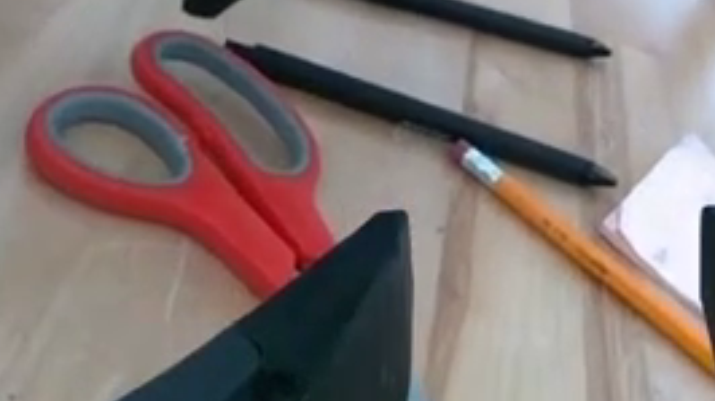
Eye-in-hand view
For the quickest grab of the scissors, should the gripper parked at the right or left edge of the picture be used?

left

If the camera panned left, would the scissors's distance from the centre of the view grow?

no

